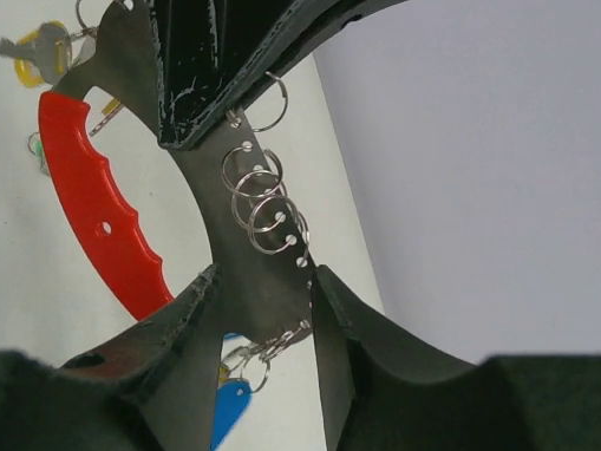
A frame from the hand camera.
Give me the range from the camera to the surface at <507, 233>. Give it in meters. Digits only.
0.686
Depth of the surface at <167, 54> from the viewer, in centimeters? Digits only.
15.8
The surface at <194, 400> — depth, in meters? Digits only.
0.090
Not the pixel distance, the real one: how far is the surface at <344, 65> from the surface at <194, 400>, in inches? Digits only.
34.7
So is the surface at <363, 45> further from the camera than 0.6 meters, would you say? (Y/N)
Y
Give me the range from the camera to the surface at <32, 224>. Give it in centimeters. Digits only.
29.8
